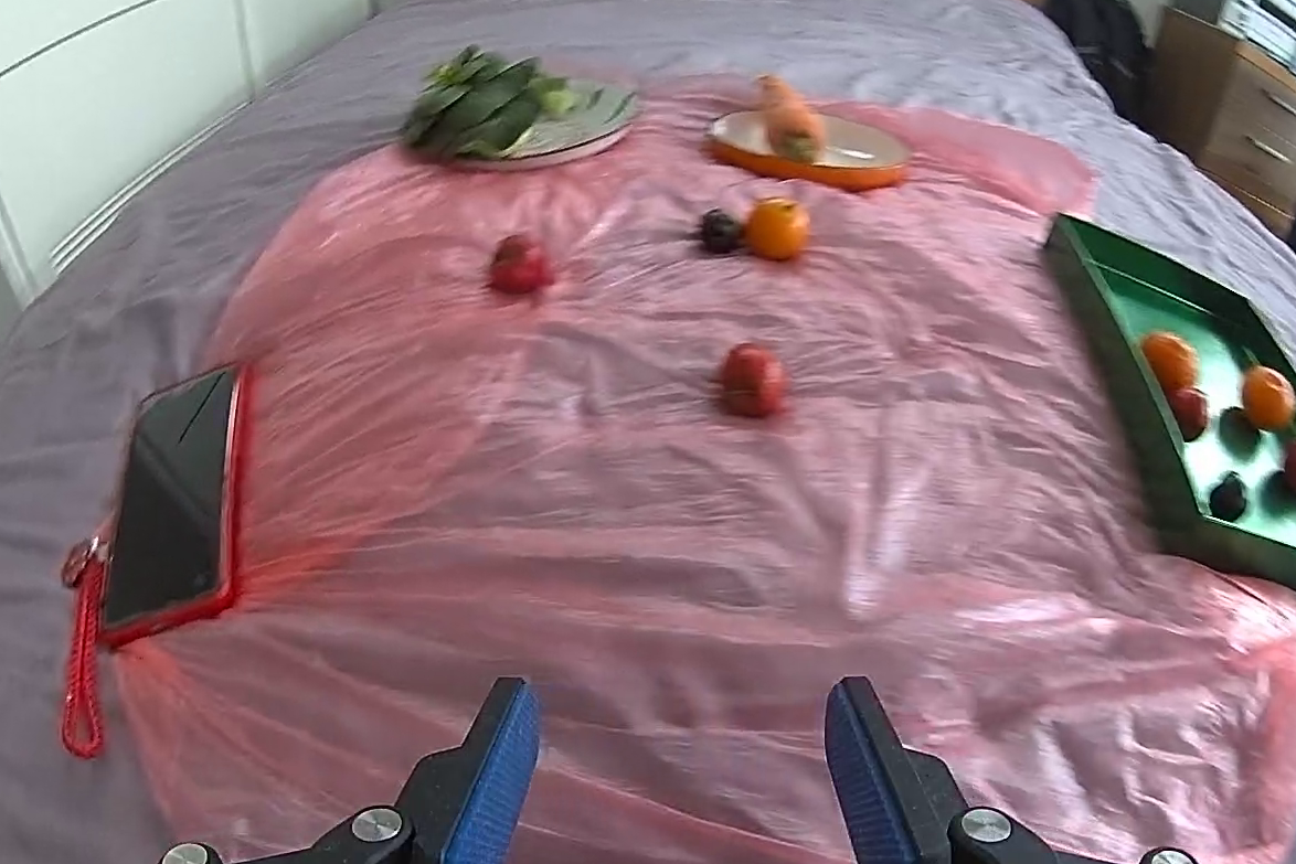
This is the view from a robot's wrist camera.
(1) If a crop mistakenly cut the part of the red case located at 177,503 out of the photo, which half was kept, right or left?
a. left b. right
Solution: b
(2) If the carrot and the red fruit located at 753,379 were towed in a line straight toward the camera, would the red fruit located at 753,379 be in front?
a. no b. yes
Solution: b
